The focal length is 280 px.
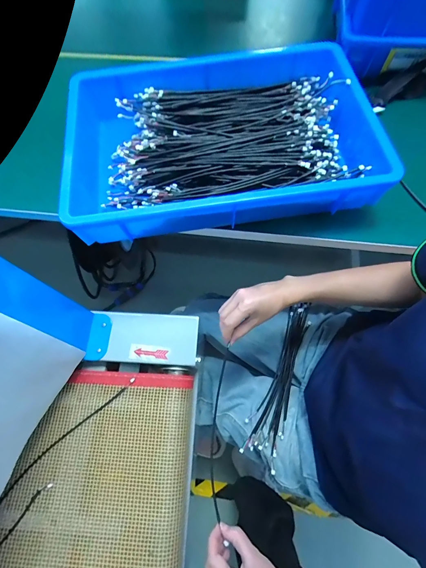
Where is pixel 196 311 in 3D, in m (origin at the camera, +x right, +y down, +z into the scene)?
(-0.039, 0.065, 0.645)

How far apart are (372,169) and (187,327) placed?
37.2 cm

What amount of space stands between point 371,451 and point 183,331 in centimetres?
30.7

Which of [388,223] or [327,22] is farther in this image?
[327,22]

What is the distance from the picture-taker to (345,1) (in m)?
0.566

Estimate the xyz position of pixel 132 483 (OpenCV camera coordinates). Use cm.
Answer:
(-12.6, 31.2, 43.6)

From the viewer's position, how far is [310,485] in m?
0.465

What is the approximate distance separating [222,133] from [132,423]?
489 millimetres

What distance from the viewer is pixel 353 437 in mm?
331

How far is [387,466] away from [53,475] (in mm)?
454

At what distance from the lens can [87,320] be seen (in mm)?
476

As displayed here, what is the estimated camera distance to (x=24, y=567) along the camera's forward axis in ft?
1.257

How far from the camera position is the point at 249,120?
0.449 meters

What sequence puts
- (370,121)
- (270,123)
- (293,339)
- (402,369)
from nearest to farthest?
1. (402,369)
2. (370,121)
3. (270,123)
4. (293,339)

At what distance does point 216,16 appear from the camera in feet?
2.471

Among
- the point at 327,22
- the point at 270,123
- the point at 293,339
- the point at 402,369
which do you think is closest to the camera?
the point at 402,369

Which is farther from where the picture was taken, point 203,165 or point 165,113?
point 165,113

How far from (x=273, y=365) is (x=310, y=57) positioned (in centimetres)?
56.0

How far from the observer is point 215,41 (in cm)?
78.6

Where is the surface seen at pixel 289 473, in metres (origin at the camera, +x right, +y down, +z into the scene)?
(0.135, 0.336, 0.496)

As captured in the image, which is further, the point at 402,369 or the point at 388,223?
the point at 388,223

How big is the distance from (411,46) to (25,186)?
68.8cm

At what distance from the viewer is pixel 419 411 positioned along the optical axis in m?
0.260
